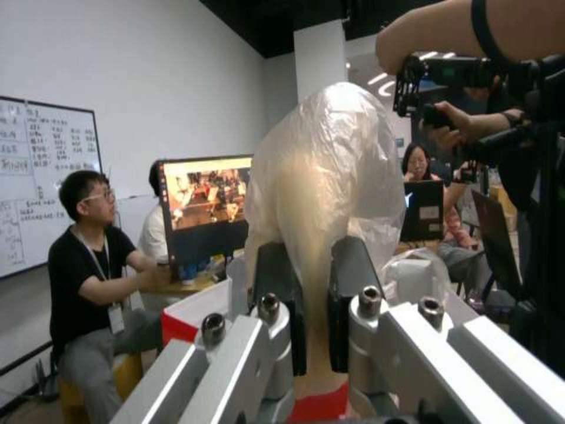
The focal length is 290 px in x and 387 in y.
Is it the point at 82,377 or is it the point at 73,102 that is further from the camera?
the point at 73,102

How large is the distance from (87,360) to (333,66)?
5.148 metres

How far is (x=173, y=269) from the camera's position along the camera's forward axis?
1.435m

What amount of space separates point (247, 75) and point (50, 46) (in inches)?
139.76

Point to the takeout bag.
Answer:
(188, 318)

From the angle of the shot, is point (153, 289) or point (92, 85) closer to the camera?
point (153, 289)

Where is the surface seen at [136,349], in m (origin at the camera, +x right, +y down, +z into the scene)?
(-0.888, 0.626, 1.749)

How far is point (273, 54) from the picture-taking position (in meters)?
5.886

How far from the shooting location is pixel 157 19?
335.7 centimetres

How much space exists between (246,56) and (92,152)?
367.9cm

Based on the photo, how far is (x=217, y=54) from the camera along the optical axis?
454.1 cm

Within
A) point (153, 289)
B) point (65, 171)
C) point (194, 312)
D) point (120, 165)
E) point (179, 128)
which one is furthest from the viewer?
point (179, 128)

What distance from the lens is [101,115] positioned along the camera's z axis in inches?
105.19

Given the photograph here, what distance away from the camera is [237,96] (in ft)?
16.688

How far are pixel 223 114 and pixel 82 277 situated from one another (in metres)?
3.520

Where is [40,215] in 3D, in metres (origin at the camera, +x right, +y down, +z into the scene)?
(-1.778, 0.009, 2.097)

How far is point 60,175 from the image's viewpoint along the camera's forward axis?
222.4cm

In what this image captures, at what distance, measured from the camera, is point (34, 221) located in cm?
205.4

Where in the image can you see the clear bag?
[327, 170]
